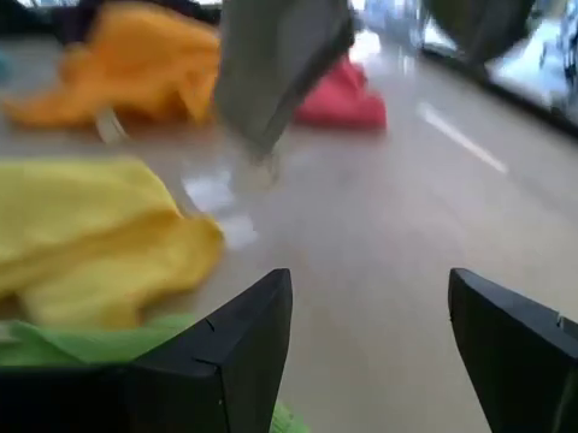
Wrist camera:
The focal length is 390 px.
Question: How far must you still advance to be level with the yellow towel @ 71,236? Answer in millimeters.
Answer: Approx. 110 millimeters

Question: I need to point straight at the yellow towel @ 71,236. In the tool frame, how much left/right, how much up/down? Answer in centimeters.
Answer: 16.4 centimeters left and 3.2 centimeters down

